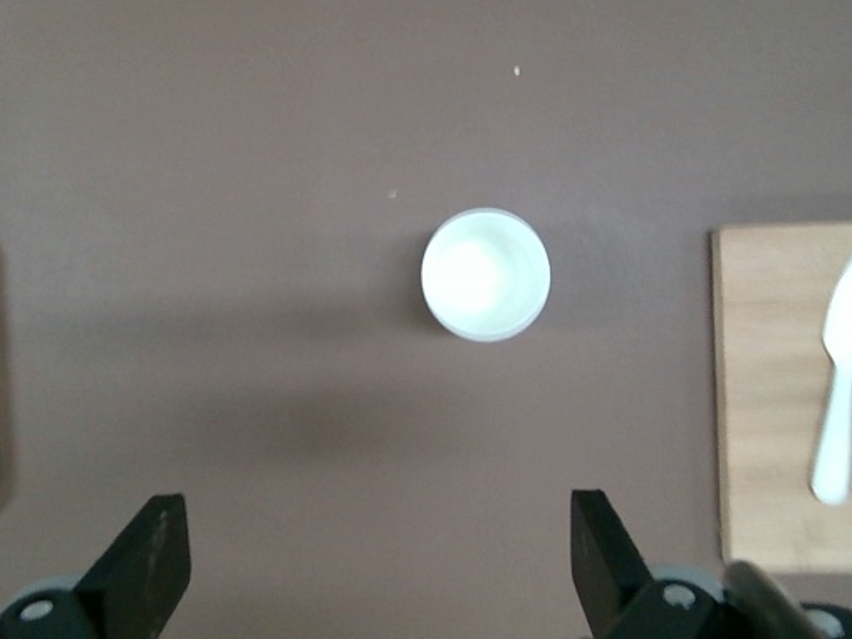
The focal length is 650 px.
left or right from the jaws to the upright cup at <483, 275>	right
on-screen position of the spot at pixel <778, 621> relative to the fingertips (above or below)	below
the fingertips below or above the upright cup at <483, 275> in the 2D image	below
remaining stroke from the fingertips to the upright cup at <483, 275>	11.7 in
